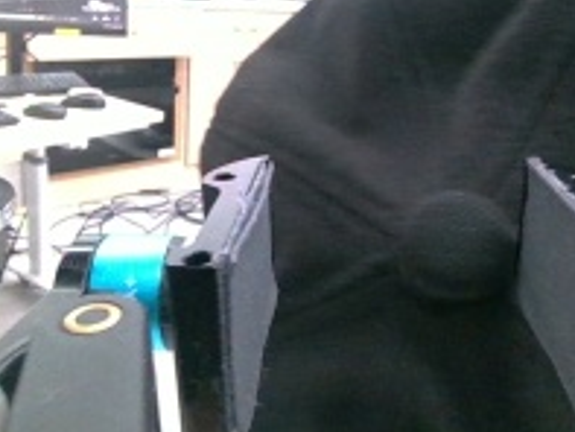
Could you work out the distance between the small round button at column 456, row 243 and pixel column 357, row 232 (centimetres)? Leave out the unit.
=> 3.8
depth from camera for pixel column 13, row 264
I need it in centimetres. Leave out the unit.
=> 212.1
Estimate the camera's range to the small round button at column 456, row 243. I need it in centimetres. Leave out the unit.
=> 12.7
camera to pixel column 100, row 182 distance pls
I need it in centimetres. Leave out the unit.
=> 277.5
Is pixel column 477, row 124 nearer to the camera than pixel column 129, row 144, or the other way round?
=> pixel column 477, row 124
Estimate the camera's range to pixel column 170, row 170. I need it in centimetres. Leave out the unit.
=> 298.4
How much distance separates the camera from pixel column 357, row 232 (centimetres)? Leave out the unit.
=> 16.1
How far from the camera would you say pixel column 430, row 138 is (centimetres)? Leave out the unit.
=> 16.5
